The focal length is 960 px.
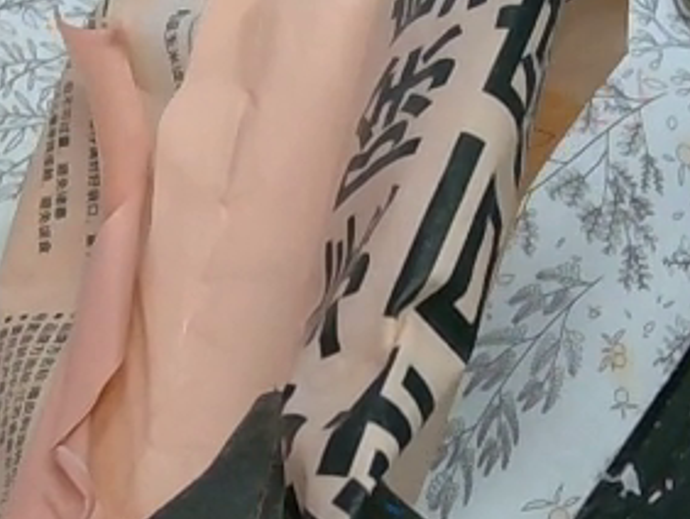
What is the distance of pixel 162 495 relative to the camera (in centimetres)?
14.7

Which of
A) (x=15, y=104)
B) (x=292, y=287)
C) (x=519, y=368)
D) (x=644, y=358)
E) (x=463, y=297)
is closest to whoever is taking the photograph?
(x=463, y=297)

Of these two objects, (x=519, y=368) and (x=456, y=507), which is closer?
(x=456, y=507)

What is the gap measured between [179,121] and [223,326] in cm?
4.5

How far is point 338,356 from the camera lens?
106 mm

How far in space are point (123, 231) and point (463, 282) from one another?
89 millimetres

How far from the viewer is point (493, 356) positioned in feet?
1.042

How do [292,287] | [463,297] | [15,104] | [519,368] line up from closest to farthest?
[463,297] → [292,287] → [15,104] → [519,368]

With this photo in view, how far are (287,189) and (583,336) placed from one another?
0.195m

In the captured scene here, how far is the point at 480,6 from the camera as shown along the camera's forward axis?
12.6 cm

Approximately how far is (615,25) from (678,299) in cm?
17.6

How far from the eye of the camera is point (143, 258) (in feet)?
0.561

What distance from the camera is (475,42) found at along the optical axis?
0.121 meters

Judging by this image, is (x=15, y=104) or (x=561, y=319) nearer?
(x=15, y=104)

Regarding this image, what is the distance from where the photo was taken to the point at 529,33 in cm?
12.2

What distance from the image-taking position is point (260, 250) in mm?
165

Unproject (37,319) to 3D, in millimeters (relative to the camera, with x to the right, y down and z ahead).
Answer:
(-62, 12, 192)

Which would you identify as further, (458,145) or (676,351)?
(676,351)

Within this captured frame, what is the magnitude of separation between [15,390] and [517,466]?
177 millimetres

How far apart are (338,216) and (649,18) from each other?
12.18 inches

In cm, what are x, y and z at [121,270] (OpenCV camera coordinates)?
(-4.1, 0.2, 17.3)

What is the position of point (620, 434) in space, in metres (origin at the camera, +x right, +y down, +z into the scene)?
(0.094, 0.060, 0.327)

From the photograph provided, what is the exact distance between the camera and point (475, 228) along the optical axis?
4.29 inches
